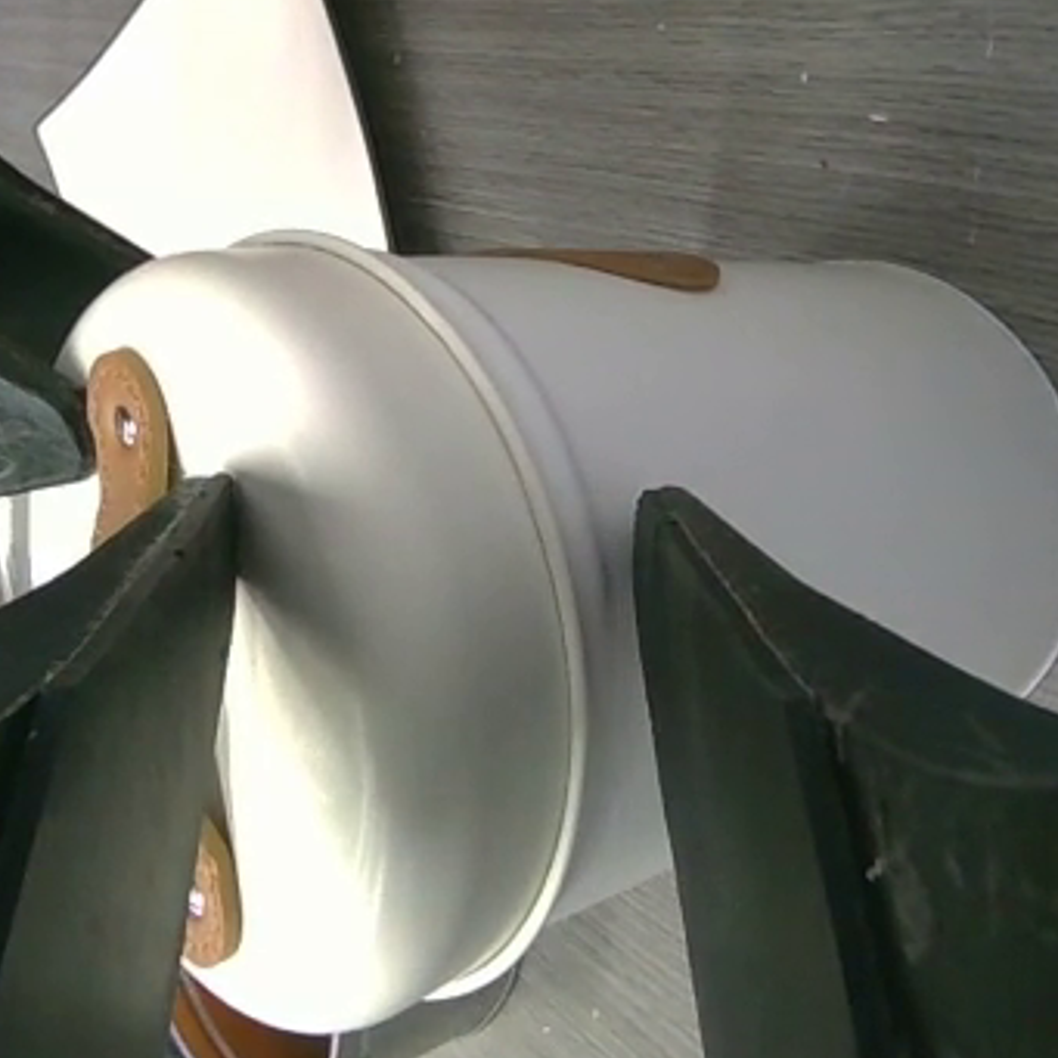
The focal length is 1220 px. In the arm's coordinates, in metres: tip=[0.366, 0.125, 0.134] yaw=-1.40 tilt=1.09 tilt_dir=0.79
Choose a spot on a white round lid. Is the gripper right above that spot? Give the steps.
White round lid: at (401, 721)
Spot straight below the gripper: (440, 507)
Offset right in the picture ≈ 0.012 m, ignoring height (the point only appears left of the landing spot because of the viewpoint)
Offset up in the picture ≈ -0.019 m
Picture right, in the arm's axes = (cos(yaw), sin(yaw)) = (cos(-1.40), sin(-1.40)) = (0.170, -0.985)
Picture up, in the arm's axes = (-sin(yaw), cos(yaw)) = (0.985, 0.170)
Move = offset right × picture right + offset up × picture up = 0.012 × (0.170, -0.985) + (-0.019) × (0.985, 0.170) = (-0.017, -0.015) m
Goal = tip + move = (0.366, 0.125) + (-0.017, -0.015) = (0.349, 0.110) m
Length of the move = √((-0.017)² + (-0.015)²) = 0.023 m
Lined up (within 0.02 m)? 0.023 ≥ 0.02, so no
